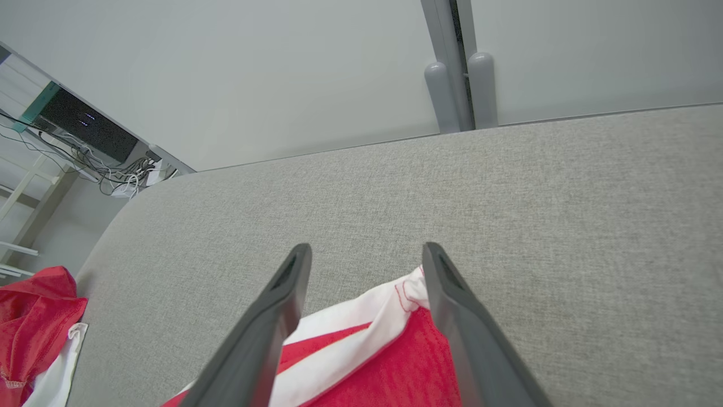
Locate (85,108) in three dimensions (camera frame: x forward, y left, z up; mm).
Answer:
(1399, 1453, 619)

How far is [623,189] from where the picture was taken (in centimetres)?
15.0

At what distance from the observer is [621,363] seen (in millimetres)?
115

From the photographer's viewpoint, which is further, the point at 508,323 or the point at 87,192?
the point at 87,192

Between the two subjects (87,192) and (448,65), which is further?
(87,192)

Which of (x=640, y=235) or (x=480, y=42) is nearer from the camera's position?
(x=640, y=235)

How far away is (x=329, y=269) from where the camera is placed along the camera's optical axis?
204 mm

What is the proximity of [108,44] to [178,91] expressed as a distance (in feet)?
0.524

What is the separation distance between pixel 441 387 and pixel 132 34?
82.2 cm

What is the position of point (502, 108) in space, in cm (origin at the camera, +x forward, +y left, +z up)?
(51.2, -26.1, 21.8)

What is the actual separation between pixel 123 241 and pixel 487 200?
0.481 m

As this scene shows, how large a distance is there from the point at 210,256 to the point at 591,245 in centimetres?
30.1

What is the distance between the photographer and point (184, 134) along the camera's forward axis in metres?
0.831

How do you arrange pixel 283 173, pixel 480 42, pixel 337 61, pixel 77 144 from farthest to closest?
pixel 77 144 → pixel 337 61 → pixel 480 42 → pixel 283 173

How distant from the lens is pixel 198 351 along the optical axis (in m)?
0.218

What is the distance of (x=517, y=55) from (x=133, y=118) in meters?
0.989

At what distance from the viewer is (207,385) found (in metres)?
0.056

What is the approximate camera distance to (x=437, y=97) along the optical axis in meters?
0.513

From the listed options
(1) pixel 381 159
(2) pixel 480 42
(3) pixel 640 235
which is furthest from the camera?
(2) pixel 480 42

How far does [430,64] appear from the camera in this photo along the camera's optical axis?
1.559 feet

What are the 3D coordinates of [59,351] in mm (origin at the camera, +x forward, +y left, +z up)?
(310, 357, -148)

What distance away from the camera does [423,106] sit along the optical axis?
1.820 feet

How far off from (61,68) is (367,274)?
1.054 metres
